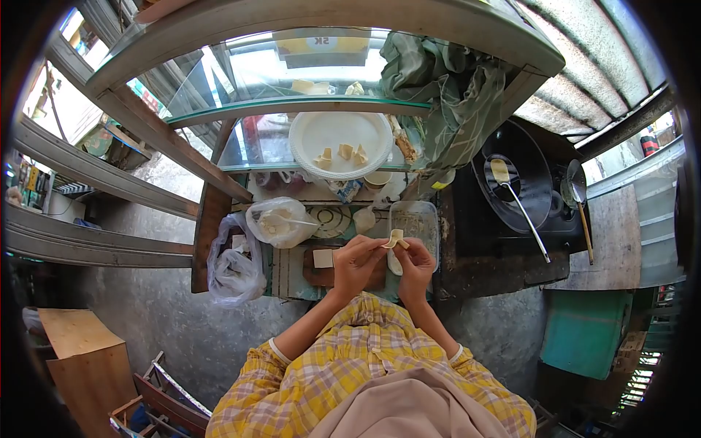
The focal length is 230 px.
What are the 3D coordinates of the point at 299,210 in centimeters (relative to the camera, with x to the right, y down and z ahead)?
(-12.0, -1.3, 51.6)

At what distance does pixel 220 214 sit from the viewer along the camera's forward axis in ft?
1.826

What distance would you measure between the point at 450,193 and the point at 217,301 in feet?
2.447

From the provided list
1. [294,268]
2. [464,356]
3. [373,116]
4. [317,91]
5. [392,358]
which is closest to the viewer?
[392,358]

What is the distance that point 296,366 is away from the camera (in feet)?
0.741

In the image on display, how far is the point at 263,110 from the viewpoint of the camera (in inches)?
19.69

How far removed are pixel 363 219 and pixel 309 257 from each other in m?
0.181

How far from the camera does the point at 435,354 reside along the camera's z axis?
25.6 cm

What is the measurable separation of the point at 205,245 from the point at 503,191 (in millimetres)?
881

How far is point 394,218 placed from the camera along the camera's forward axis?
2.177 ft

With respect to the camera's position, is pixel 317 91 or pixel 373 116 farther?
pixel 317 91

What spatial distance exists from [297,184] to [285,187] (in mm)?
44

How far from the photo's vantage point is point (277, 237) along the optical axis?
49.4 centimetres

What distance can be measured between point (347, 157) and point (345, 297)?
0.256 meters

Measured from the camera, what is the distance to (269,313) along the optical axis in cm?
127.9

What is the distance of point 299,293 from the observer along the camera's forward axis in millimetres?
600

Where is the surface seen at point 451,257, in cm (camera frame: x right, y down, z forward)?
(31.3, 13.0, 64.6)

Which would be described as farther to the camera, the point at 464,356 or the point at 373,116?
the point at 373,116

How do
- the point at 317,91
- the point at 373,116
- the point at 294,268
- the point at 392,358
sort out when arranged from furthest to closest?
the point at 294,268
the point at 317,91
the point at 373,116
the point at 392,358

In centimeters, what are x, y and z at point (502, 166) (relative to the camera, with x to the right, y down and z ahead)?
(49.2, -15.9, 59.6)

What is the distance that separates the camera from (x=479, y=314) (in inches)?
54.04

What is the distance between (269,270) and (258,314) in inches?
35.69
